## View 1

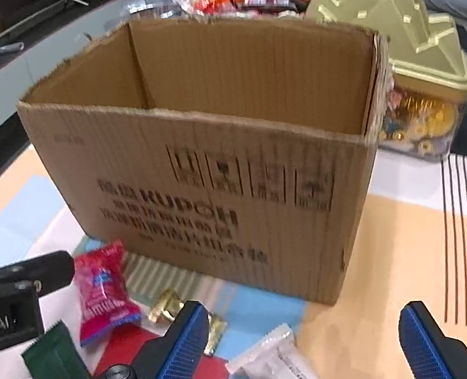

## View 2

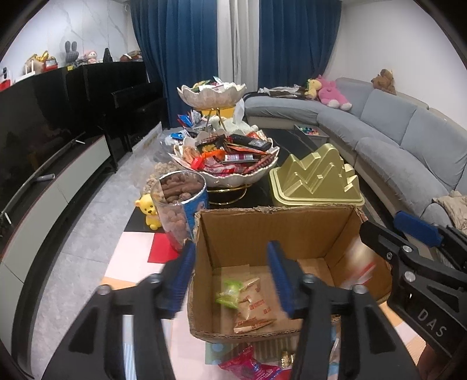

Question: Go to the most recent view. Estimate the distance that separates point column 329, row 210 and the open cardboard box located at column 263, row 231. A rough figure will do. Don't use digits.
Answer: four inches

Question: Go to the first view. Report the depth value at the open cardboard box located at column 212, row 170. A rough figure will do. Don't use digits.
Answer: six inches

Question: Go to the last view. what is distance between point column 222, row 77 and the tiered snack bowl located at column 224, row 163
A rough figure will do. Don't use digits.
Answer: eighty-eight inches

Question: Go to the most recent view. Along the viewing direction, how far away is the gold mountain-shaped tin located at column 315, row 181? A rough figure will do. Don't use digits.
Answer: twelve inches

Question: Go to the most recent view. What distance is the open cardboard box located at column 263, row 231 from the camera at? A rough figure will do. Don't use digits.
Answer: ten inches

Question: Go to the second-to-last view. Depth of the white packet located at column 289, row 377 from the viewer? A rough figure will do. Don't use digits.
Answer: seven inches

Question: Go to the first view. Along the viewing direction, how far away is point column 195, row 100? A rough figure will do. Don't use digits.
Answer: thirteen inches

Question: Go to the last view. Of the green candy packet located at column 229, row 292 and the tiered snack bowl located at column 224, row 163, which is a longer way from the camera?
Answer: the tiered snack bowl

